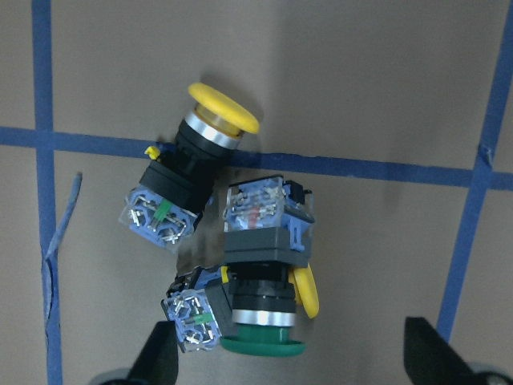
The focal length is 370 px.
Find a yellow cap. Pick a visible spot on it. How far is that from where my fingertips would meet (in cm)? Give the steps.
Where the fingertips would meet: pixel (287, 327), depth ≈ 16.0 cm
Yellow cap: pixel (214, 100), depth ≈ 16.7 cm
Ahead = object depth - fingertip depth = 16.7 - 16.0 = 0.7 cm
Right of the fingertips ≈ -3.2 cm
Down from the fingertips ≈ -9.9 cm
Straight-line distance = sqrt(ahead^2 + right^2 + down^2) = sqrt(0.7^2 + (-3.2)^2 + (-9.9)^2) = 10.4 cm
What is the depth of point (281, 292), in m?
0.17
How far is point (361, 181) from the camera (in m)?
0.21
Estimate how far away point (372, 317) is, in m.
0.23
